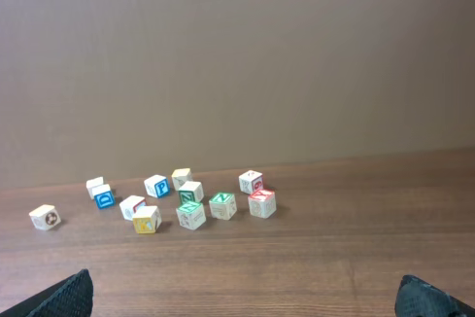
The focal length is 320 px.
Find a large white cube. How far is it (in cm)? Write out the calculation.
Location: (261, 199)
Edge pixels: (262, 190), (262, 217)
Apparent size = 217 - 190 = 27 px
Real size ≈ 4.0 cm
Distance from the camera = focal length · real size / apparent size = 320 · 4.0 / 27 = 47.4 cm
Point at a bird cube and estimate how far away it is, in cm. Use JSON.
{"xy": [46, 218], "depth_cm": 52.1}
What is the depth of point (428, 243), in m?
0.369
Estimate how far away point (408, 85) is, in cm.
55.2
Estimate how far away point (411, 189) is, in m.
0.480
